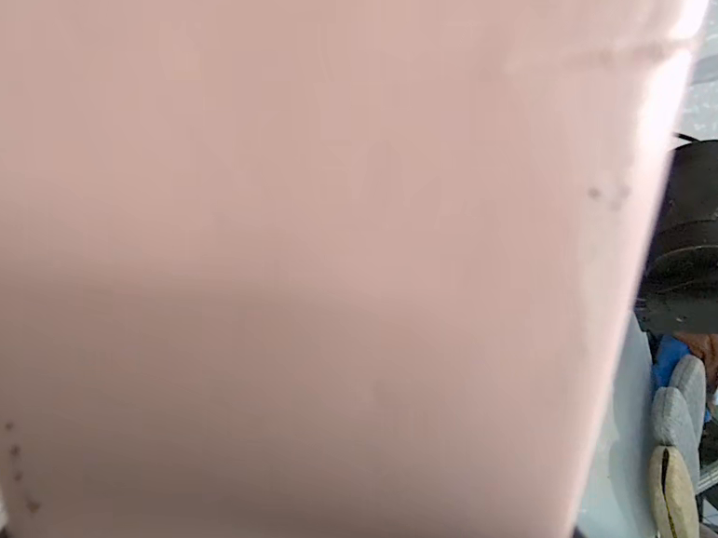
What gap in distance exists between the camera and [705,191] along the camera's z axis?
1.123 feet

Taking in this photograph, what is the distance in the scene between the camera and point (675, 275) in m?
0.35

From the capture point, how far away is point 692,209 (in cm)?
34.3

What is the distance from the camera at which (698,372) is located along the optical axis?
0.83 metres

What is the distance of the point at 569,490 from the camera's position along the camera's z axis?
7.2 centimetres

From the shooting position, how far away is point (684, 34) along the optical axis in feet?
0.16

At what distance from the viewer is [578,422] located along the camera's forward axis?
67mm

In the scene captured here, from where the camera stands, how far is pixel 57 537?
7.0 cm

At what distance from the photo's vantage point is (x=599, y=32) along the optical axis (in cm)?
4.7
